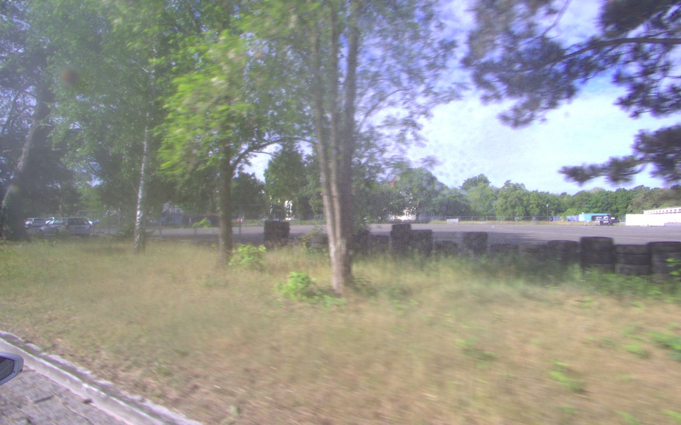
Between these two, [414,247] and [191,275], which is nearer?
[191,275]

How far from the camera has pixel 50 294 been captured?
5.91 meters

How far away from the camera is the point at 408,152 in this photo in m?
5.24

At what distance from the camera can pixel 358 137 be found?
5.72 meters

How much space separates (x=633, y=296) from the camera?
18.6 feet

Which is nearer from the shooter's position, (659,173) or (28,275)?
(659,173)

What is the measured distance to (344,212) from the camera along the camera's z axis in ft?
18.0

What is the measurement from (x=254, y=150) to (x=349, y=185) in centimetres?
380

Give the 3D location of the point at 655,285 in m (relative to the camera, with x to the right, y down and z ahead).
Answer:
(5.67, 1.27, 6.42)

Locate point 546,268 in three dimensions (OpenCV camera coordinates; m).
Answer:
(4.30, 1.12, 7.45)

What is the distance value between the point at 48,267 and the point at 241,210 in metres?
9.37

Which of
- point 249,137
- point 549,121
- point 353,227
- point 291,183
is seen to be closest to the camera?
point 353,227

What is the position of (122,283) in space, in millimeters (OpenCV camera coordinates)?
(-4178, 1305, 6810)

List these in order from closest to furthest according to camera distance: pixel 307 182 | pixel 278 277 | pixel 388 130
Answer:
pixel 388 130
pixel 278 277
pixel 307 182

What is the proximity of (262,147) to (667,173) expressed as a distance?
8.01m

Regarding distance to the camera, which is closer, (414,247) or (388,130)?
(388,130)

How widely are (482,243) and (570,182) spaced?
2.67 m

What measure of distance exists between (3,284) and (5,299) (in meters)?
0.65

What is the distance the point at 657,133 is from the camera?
18.9 ft

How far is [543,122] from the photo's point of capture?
6170 millimetres

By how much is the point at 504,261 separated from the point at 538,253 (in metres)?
1.27

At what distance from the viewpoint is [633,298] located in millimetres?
5454

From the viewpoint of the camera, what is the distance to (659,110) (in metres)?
6.41
